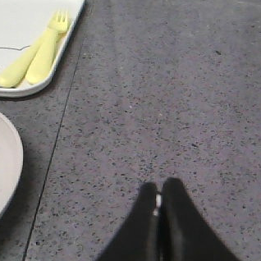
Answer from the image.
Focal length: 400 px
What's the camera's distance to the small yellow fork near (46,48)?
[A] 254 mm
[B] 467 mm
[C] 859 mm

B

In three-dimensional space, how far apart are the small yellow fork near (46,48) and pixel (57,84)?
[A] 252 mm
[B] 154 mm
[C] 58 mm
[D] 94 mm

C

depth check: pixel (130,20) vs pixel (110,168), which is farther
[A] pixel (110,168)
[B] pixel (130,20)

B

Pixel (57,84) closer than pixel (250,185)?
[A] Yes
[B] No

B

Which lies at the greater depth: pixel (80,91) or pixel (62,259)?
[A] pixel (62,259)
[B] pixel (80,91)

B

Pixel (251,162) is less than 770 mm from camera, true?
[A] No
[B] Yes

B

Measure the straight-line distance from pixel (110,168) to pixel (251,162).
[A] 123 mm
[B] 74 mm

A

